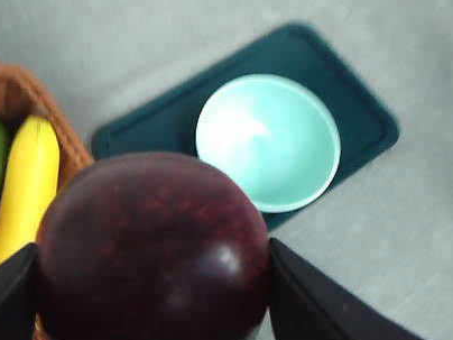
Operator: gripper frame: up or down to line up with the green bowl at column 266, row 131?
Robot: It's down.
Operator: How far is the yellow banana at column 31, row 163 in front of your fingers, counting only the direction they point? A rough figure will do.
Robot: 10 in from the fingertips.
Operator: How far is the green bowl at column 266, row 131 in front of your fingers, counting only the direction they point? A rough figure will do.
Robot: 14 in from the fingertips.
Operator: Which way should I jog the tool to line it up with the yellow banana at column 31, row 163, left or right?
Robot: Left for the yellow banana at column 31, row 163.
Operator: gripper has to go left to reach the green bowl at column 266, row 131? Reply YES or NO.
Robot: NO
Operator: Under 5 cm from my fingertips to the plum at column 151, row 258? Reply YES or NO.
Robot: YES
